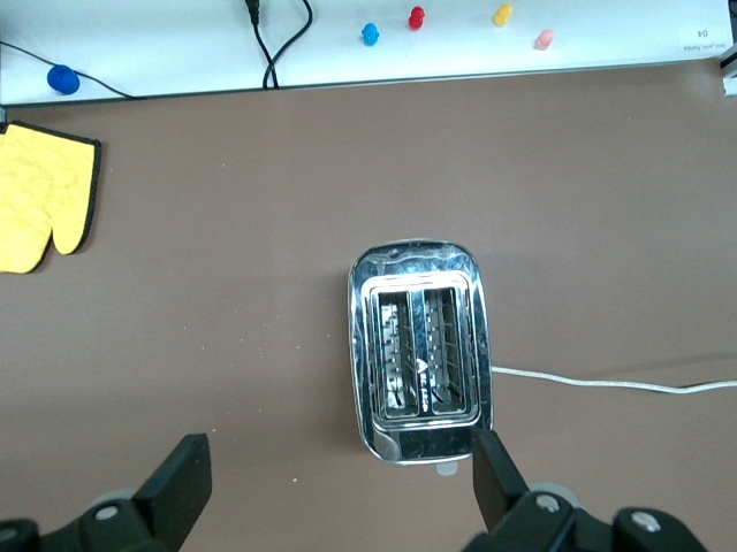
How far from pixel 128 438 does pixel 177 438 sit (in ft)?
0.242

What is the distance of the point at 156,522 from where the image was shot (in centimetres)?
11.3

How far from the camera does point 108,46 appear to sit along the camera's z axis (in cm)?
70.5

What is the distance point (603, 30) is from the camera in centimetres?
71.4

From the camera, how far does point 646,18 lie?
716 millimetres

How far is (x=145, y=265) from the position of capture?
0.677 m

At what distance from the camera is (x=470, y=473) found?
0.660 m

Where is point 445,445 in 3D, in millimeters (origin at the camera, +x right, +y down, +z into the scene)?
(80, 183, 484)

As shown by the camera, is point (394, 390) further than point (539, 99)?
No

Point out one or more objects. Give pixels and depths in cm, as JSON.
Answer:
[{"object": "toaster", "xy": [420, 351], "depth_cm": 49.2}]

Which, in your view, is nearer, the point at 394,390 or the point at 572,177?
the point at 394,390

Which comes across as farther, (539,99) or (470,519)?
(539,99)

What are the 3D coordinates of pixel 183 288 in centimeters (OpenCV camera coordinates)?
(-28.5, 1.6, 67.5)

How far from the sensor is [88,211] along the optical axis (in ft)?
2.201

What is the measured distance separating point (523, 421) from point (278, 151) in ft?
1.830

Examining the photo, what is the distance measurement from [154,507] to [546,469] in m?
0.673

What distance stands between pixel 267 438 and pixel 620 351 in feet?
1.800

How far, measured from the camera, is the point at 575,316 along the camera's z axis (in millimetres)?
679
